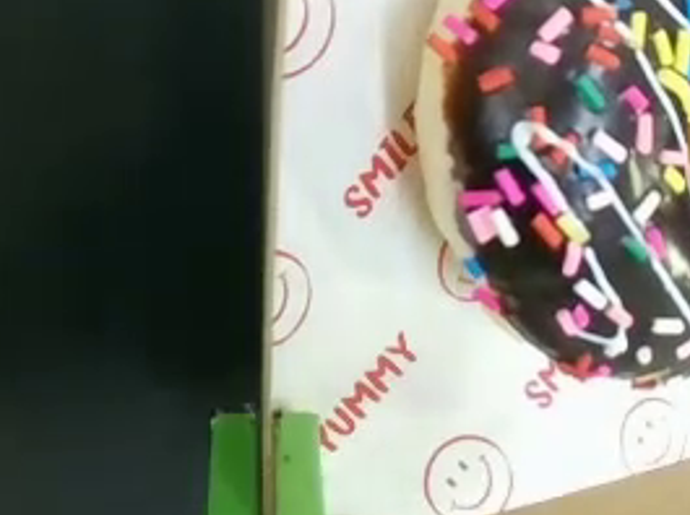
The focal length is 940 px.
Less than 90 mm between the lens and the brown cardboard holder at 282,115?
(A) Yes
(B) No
(B)

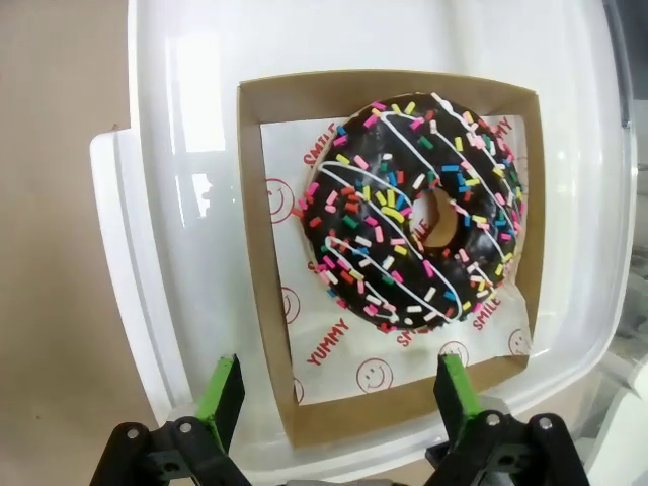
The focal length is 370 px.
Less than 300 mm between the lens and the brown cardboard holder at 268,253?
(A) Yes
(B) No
(A)

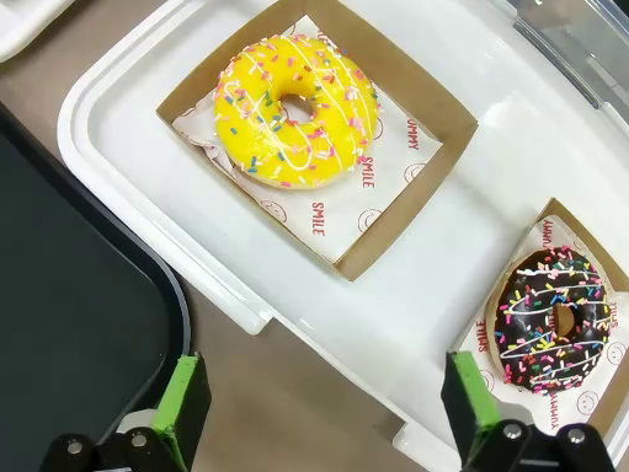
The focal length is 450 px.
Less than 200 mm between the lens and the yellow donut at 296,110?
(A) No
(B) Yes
(A)

